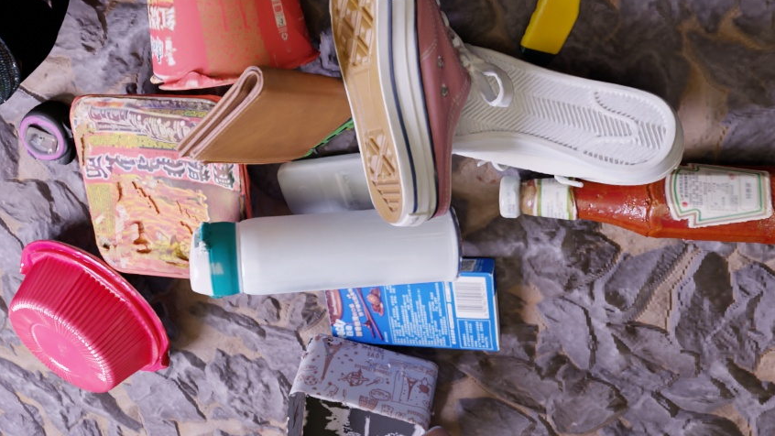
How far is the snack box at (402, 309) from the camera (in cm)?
77.4
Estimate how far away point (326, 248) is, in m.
0.675
